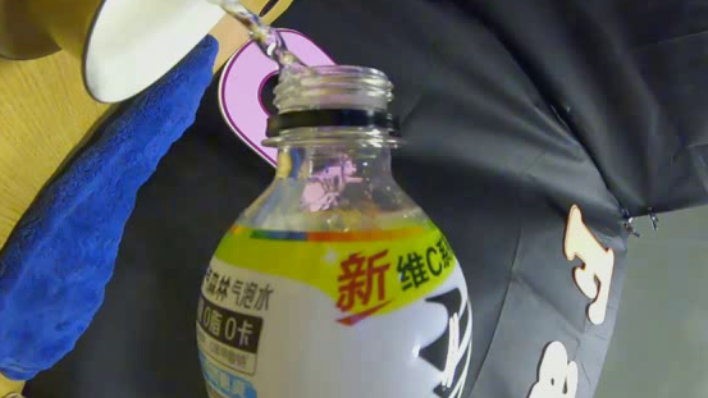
Could you check which is nearer to the camera, the point at column 634, row 126 or the tilted bottle located at column 334, row 350?
tilted bottle located at column 334, row 350
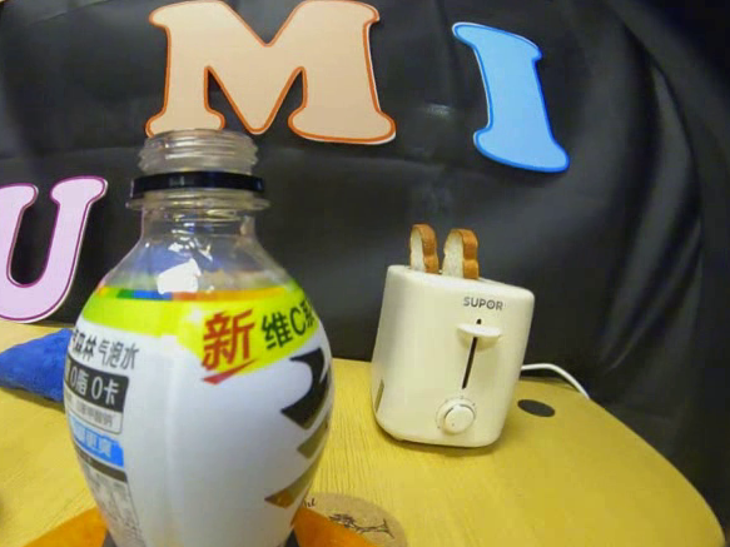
Could you check which is nearer to the camera, the point at column 104, row 367 or the point at column 128, row 29?
point at column 104, row 367
